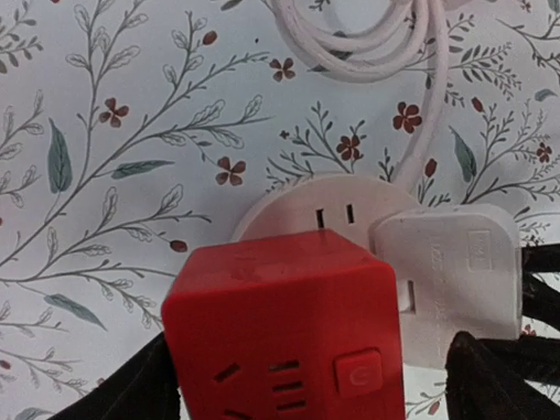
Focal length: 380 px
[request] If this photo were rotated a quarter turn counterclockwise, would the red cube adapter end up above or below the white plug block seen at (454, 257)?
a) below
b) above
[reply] a
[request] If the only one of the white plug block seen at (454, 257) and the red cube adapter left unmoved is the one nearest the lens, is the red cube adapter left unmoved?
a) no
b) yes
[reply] b
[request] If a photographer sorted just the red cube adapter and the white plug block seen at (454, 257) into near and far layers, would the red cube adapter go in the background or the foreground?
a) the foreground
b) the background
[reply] a
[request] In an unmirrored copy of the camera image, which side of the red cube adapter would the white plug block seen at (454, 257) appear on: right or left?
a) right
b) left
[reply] a
